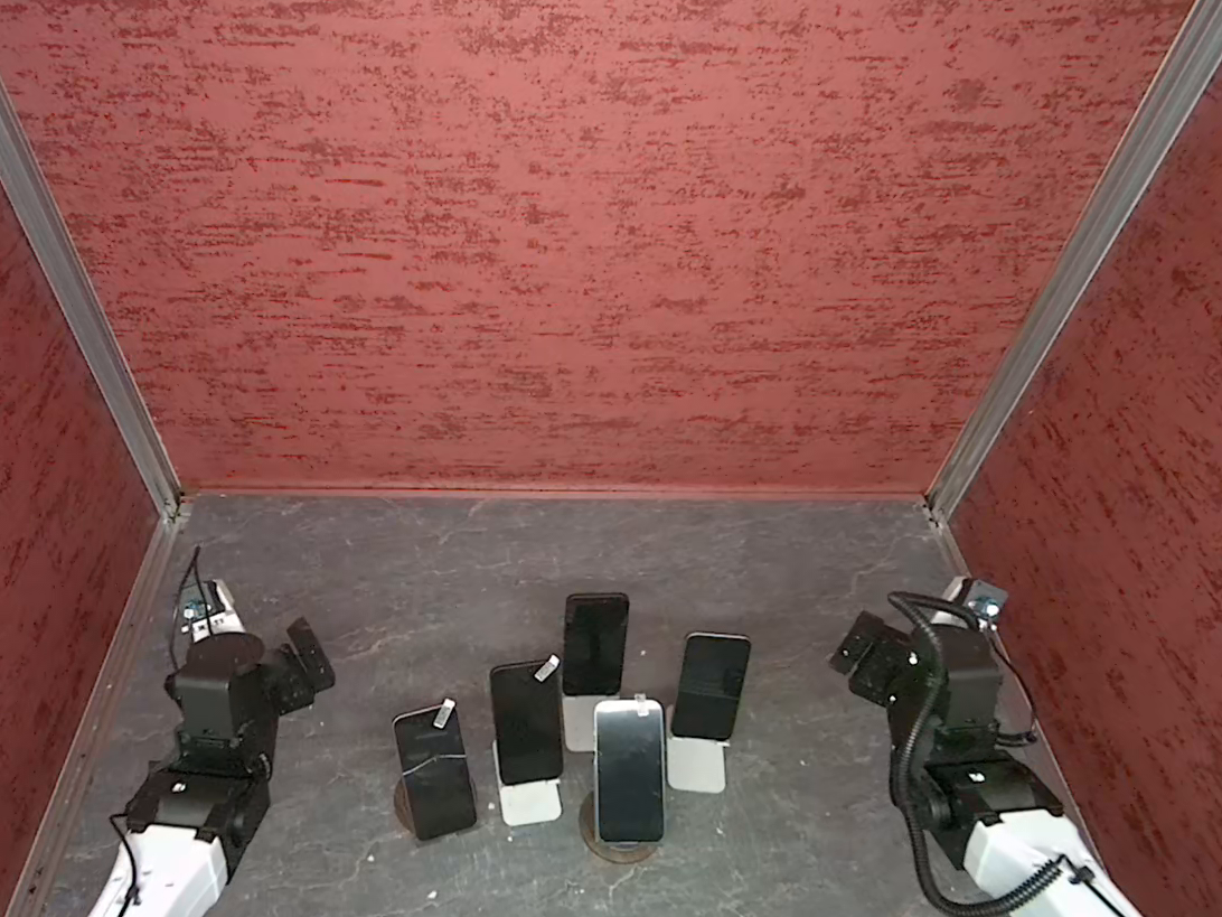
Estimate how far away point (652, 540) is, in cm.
118.8
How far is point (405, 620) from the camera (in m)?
1.09
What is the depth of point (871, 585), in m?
1.14
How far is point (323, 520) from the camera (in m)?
1.21
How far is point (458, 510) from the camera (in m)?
1.23
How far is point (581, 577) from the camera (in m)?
1.15
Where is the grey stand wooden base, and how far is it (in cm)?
(612, 852), 88.7 cm
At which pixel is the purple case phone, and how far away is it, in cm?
(431, 755), 85.4 cm
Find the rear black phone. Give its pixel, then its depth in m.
(595, 628), 1.096 m
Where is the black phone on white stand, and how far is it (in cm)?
(532, 685), 84.6 cm
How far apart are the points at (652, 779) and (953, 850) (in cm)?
31.8
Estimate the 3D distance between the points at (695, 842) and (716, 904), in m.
0.07
